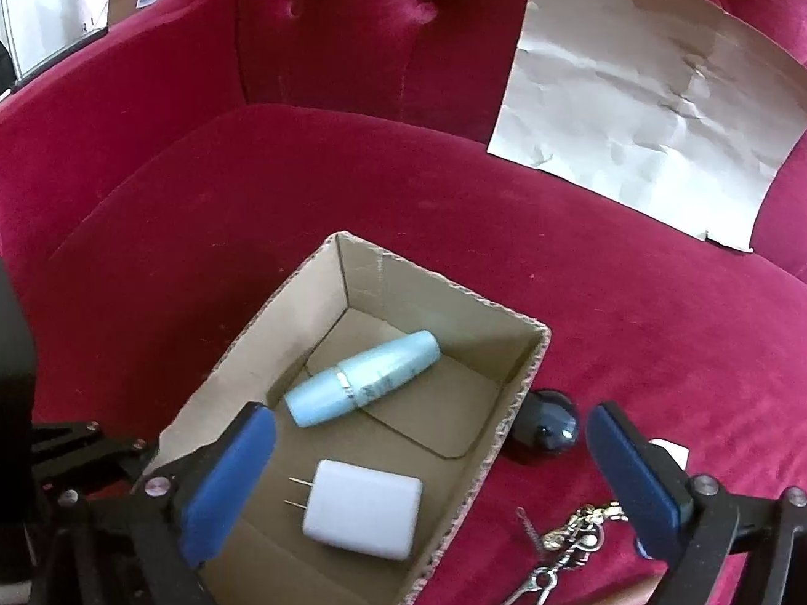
If the aim is to nudge the dark ball at column 549, row 426 so it ends up further from the adapter at column 367, row 509, should the gripper contact the dark ball at column 549, row 426 on its right or left side from the camera's perspective? left
To slide the dark ball at column 549, row 426 horizontally in the image until it touches the bottle at column 367, row 386, which way does the dark ball at column 549, row 426 move, left or right? left
If this photo were rotated 90 degrees clockwise, would the carabiner at column 564, row 540 be above or below the bottle at column 367, row 386? below
If the photo is revealed on screen with an upward wipe, which of the dark ball at column 549, row 426 or the carabiner at column 564, row 540 shows up first? the carabiner
